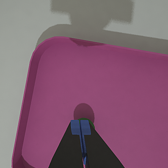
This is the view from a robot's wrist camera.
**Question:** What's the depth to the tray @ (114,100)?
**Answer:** The photo places the tray @ (114,100) at a depth of 232 mm.

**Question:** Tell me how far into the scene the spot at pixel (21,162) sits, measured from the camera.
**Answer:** Looking through the camera, the spot at pixel (21,162) is about 248 mm away.

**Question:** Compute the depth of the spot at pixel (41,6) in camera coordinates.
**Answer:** Relative to the camera, the spot at pixel (41,6) sits at a depth of 239 mm.

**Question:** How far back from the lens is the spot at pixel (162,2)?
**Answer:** The spot at pixel (162,2) is at a depth of 222 mm.

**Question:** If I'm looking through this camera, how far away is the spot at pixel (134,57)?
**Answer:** The spot at pixel (134,57) sits 226 mm from the camera.

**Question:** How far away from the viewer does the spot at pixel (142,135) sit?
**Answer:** Measured from the camera, the spot at pixel (142,135) is 231 mm away.

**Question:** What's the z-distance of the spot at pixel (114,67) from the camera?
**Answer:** The spot at pixel (114,67) has a depth from the camera of 230 mm.

